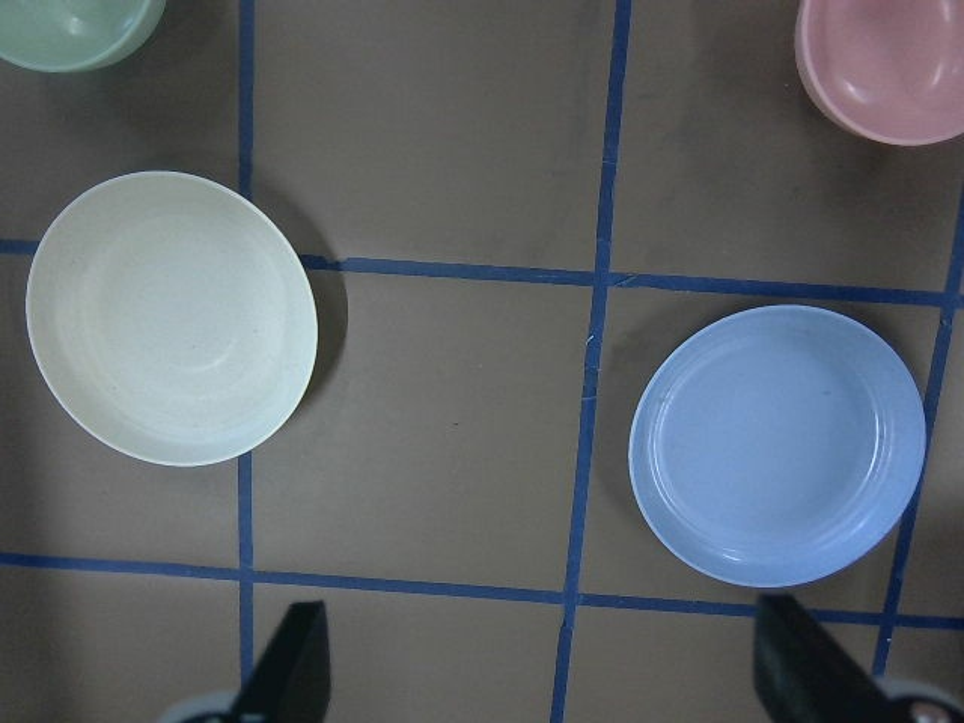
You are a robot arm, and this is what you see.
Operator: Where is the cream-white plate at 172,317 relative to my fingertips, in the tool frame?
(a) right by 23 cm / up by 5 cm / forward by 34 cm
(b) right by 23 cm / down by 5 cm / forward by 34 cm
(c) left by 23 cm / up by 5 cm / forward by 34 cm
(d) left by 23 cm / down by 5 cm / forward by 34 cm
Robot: (c) left by 23 cm / up by 5 cm / forward by 34 cm
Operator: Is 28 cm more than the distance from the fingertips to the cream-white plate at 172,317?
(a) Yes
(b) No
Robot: (b) No
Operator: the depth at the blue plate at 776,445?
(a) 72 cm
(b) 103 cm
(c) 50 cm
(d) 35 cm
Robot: (c) 50 cm
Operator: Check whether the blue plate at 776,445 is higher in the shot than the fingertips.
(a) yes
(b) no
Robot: (a) yes
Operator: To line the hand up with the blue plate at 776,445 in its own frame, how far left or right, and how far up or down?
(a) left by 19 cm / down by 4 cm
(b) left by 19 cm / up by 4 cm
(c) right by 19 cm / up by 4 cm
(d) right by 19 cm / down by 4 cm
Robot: (d) right by 19 cm / down by 4 cm
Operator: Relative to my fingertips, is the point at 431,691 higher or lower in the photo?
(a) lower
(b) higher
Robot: (a) lower
